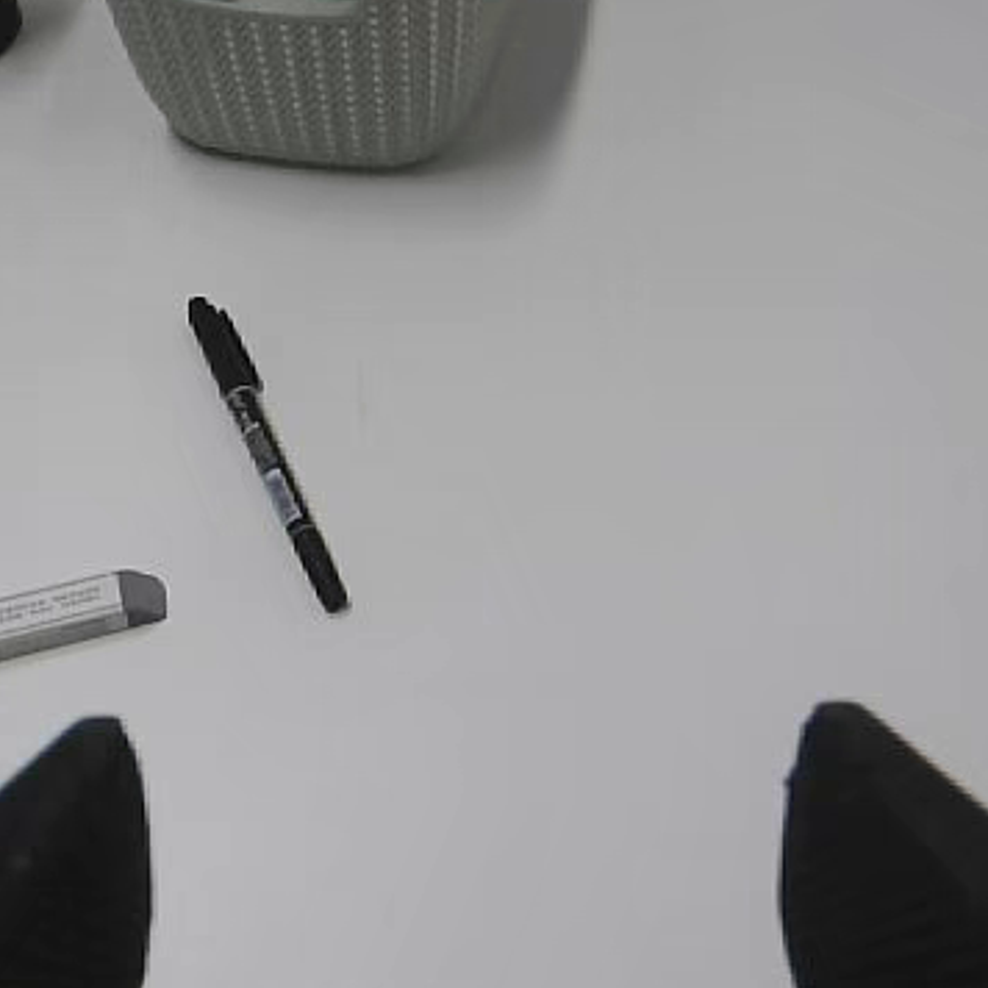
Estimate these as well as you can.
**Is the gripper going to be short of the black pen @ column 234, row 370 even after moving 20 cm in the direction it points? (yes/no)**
Yes

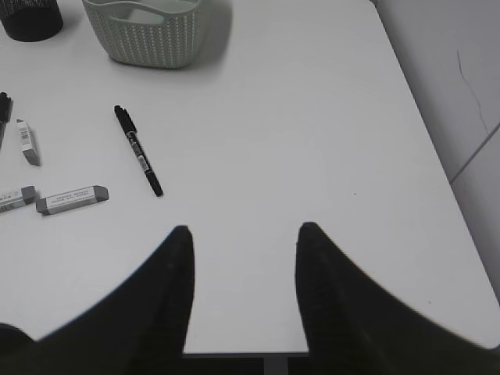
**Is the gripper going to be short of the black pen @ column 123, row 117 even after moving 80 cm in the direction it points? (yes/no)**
No

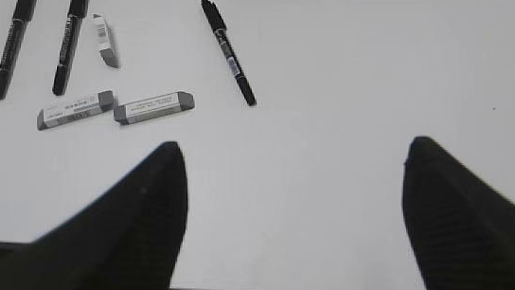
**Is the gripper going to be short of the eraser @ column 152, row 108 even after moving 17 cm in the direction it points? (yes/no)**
Yes

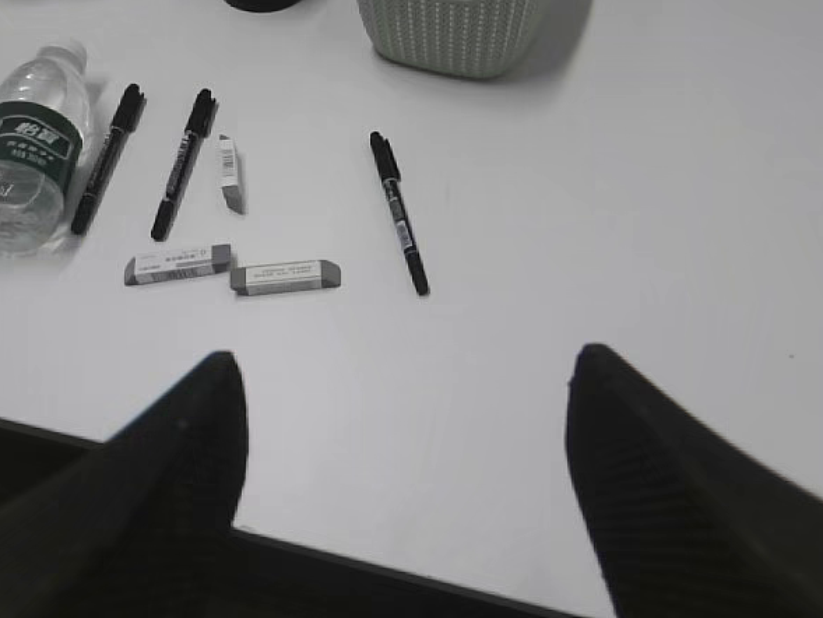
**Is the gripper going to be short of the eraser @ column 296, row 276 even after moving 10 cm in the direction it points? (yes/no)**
Yes

